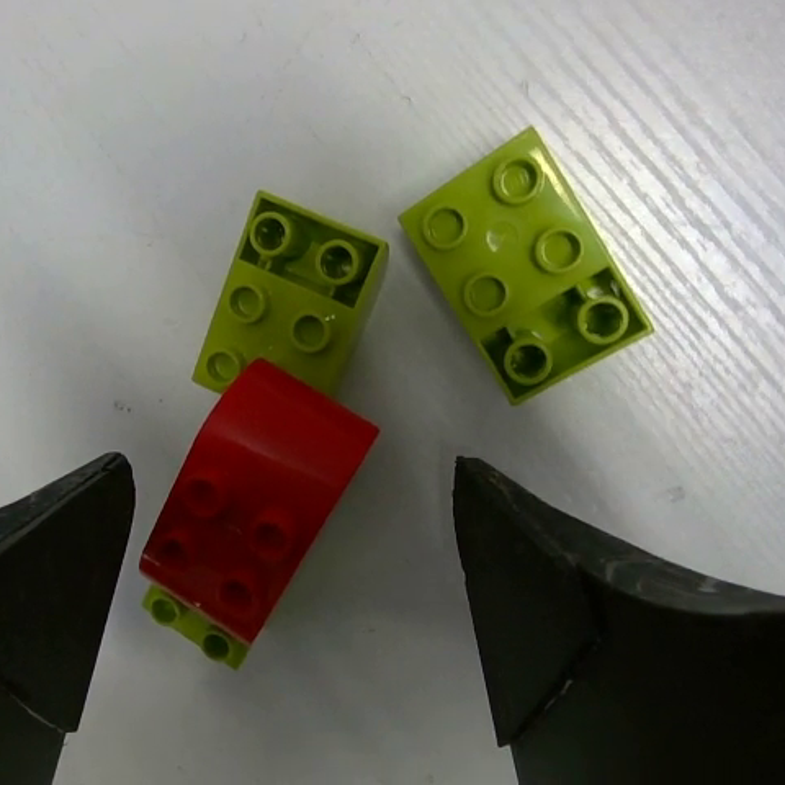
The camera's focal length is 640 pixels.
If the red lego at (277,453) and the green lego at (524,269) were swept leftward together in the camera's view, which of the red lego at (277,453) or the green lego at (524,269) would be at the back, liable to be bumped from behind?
The green lego.
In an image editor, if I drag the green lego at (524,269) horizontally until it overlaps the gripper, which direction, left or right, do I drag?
Left.
